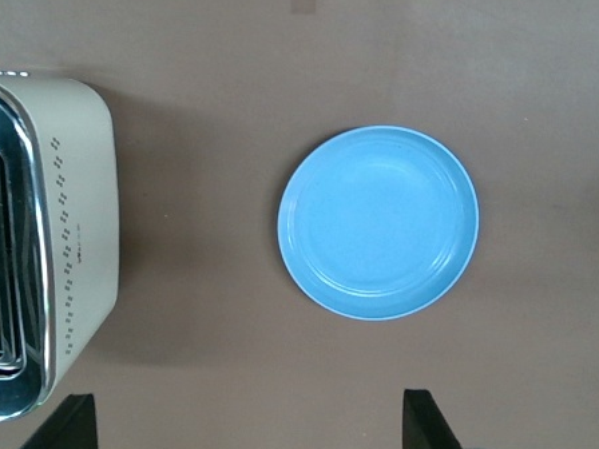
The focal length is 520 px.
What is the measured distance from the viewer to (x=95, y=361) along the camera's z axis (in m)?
0.559

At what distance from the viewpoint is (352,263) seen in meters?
0.537

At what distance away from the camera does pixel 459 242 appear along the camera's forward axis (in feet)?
1.729

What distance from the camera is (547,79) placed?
0.505 metres

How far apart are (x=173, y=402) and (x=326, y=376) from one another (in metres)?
0.173

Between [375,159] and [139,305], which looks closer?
[375,159]

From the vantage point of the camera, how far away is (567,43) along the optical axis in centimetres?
49.7

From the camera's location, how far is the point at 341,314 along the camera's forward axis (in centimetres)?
53.7

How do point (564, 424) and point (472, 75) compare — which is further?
point (564, 424)

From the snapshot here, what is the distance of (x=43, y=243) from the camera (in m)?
0.342

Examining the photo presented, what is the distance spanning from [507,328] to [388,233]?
0.177m

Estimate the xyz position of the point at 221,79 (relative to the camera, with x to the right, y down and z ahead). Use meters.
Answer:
(-0.075, -0.139, 0.489)

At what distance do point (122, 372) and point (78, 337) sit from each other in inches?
6.62

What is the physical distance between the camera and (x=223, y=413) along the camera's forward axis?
0.583 meters

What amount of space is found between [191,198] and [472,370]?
0.361 meters

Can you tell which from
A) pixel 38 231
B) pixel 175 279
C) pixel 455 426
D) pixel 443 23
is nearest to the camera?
pixel 38 231

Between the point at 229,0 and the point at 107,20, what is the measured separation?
0.115 metres

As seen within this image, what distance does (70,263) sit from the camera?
382 millimetres

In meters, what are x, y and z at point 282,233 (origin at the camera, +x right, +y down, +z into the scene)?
(-0.017, 0.008, 0.509)

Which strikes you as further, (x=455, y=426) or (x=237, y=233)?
(x=455, y=426)

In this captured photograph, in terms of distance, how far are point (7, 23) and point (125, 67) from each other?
11.4cm

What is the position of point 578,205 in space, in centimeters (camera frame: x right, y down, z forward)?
(28.8, -2.0, 54.0)

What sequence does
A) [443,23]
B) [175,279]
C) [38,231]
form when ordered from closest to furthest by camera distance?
[38,231], [443,23], [175,279]
